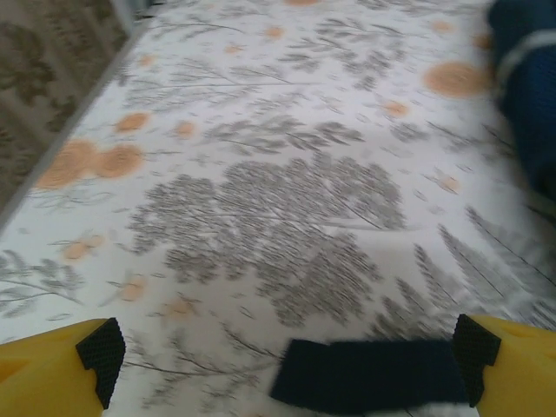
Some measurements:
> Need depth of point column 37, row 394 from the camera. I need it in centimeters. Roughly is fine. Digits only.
6
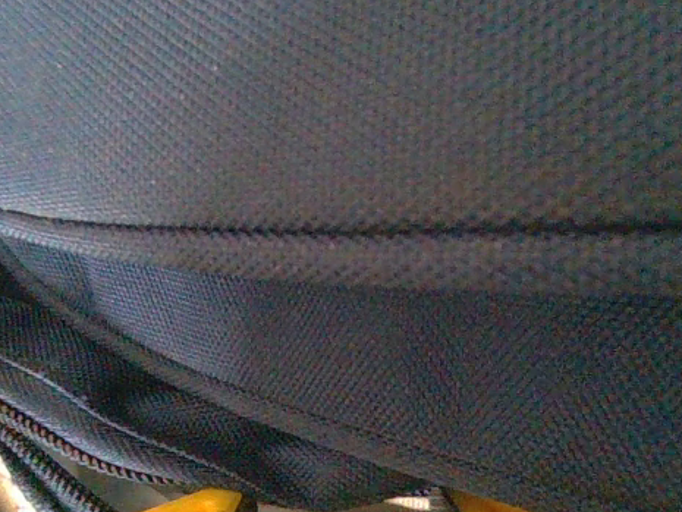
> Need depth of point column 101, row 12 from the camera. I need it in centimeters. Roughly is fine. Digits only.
6
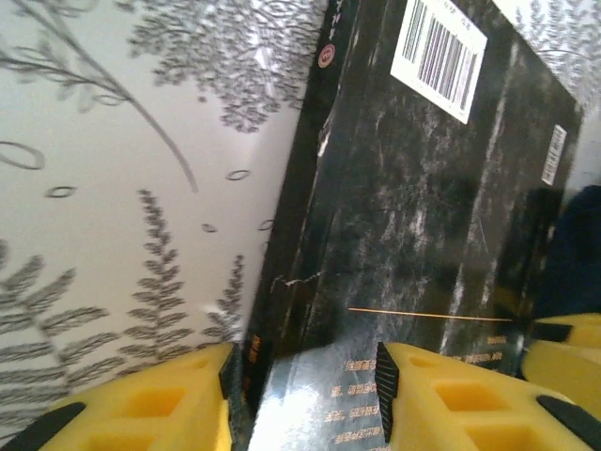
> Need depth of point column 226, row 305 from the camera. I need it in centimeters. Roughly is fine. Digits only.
9
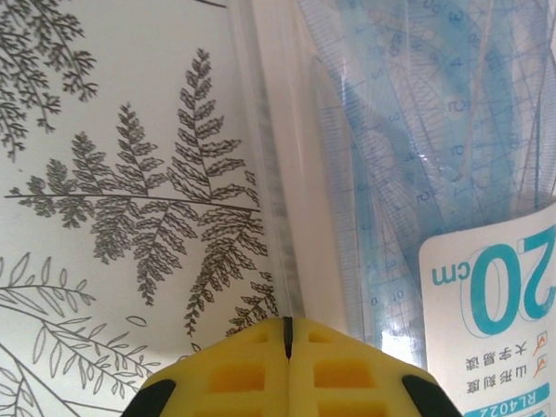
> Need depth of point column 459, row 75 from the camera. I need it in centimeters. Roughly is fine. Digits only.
9
